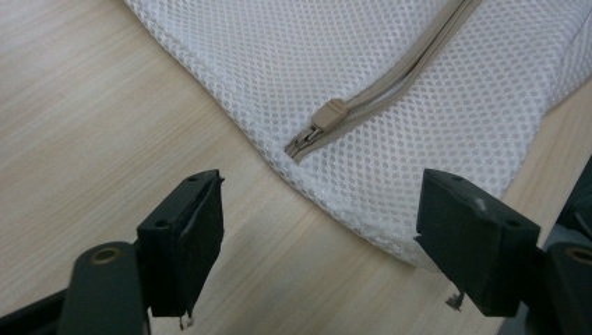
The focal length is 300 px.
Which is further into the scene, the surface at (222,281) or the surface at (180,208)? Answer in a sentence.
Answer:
I'd go with the surface at (222,281).
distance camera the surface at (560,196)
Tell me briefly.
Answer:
13.8 cm or so.
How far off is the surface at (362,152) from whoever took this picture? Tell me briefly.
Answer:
Looks like 13.9 cm.
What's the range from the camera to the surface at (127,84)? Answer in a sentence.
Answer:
The depth is 15.2 cm.
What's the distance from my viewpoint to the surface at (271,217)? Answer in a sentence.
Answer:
That's 12.4 cm.
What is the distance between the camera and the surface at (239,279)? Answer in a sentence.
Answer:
It's 11.2 cm away.
